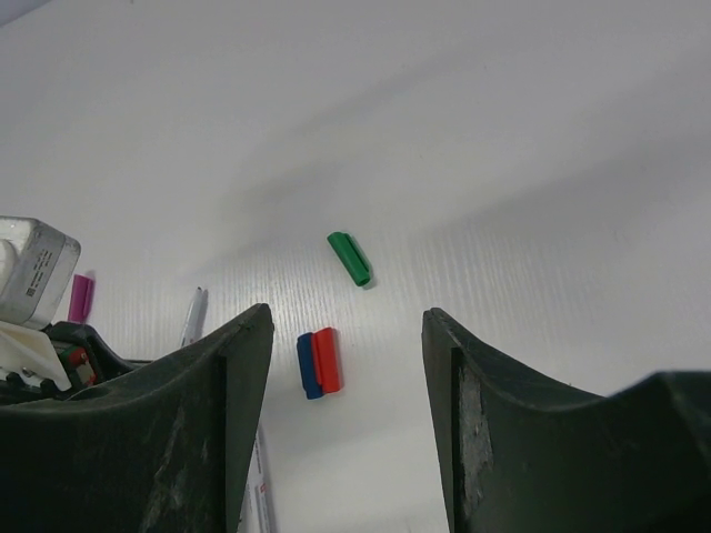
How far is it from the fingertips to the white pen near (191, 330)? Round it. 0.22 metres
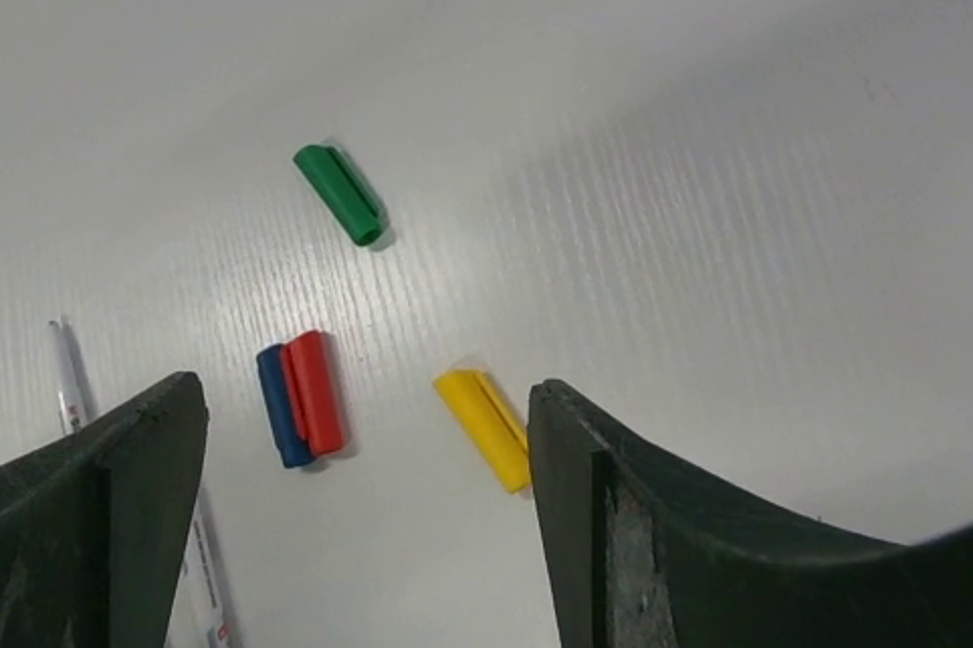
How far is it from the fingertips to the green cap near (330, 172)? Round it. 0.14 metres
